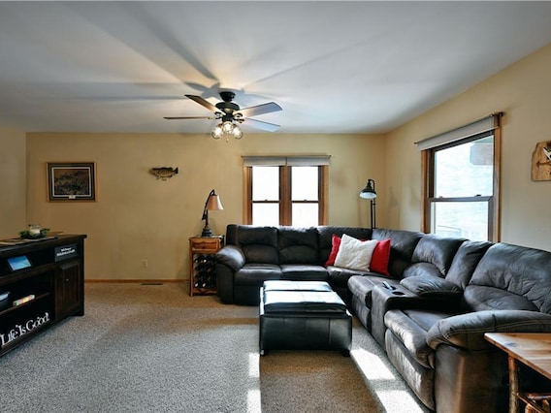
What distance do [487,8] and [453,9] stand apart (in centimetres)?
20

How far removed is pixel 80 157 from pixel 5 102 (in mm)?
1530

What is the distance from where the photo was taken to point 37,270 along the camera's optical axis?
2.73m

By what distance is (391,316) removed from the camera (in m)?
2.34

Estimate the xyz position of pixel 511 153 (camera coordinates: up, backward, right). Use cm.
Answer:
(45, -257, 200)

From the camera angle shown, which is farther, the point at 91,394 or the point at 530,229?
the point at 530,229

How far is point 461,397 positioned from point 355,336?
136 centimetres

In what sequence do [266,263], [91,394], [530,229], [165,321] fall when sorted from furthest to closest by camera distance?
[266,263]
[165,321]
[530,229]
[91,394]

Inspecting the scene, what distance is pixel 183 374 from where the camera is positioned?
2.21 metres

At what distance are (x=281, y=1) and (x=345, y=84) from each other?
1388 mm

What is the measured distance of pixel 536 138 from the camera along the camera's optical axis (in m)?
2.33

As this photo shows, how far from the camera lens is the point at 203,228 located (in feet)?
15.9

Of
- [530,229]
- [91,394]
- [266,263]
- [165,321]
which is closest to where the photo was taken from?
[91,394]

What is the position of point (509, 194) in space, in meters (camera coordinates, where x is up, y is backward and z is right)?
(0.10, -2.59, 2.01)

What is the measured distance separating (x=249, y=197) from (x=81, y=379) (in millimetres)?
3302

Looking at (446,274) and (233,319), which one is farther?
(233,319)

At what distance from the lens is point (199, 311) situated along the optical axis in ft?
11.6

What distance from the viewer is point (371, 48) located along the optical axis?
2.22 metres

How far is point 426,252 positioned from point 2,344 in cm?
401

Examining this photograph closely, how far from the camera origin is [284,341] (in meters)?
2.54

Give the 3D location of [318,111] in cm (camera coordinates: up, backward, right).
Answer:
(121, -376, 55)

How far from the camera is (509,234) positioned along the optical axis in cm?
260
